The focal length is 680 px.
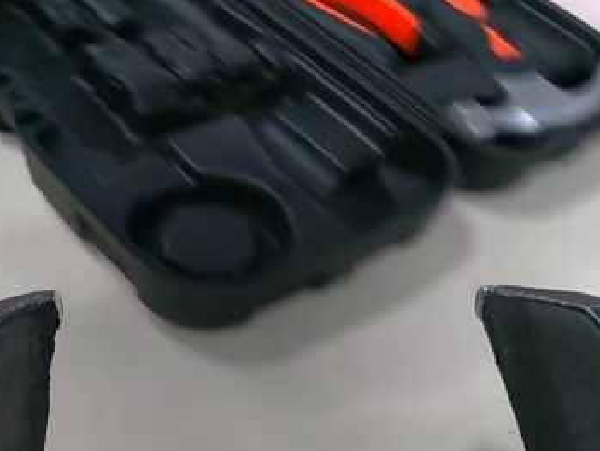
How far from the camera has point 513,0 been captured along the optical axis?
37.7 centimetres

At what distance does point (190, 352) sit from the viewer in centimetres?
23.0

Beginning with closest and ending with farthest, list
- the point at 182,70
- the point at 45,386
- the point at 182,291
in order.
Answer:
the point at 45,386 < the point at 182,291 < the point at 182,70

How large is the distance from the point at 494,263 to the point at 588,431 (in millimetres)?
229

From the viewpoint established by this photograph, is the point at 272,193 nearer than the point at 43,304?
No

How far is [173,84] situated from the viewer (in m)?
0.293

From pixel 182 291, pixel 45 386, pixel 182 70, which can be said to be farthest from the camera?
pixel 182 70

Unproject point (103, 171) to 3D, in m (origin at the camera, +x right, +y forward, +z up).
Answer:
(-0.075, 0.253, 0.021)

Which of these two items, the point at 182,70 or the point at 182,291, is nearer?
the point at 182,291

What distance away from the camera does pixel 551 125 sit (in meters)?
0.319

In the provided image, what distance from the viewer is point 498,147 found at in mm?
310

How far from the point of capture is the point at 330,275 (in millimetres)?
260

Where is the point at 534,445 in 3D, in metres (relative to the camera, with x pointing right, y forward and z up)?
(0.031, 0.089, -0.029)

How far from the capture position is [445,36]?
0.339 meters

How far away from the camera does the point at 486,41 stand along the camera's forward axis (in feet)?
1.118

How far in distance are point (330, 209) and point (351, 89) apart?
61 mm

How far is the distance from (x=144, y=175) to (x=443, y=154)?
0.403 ft

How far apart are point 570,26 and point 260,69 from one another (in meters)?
0.163

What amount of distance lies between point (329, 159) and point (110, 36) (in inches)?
4.79

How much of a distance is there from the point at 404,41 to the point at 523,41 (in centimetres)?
6.4

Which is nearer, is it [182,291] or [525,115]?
[182,291]

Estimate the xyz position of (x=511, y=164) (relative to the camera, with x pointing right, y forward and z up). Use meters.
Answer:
(0.092, 0.309, 0.026)

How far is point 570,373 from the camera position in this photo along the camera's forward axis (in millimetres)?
81
